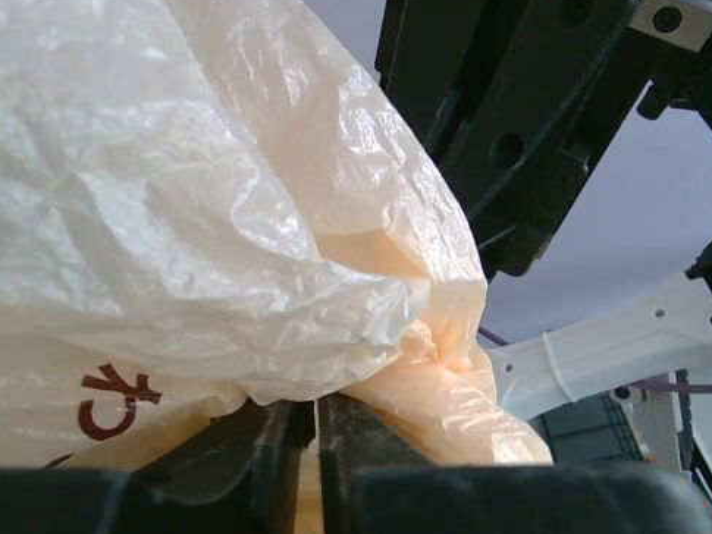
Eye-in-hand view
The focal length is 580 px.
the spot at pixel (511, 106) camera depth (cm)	15
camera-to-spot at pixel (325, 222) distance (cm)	12
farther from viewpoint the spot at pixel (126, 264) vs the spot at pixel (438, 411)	spot at pixel (438, 411)
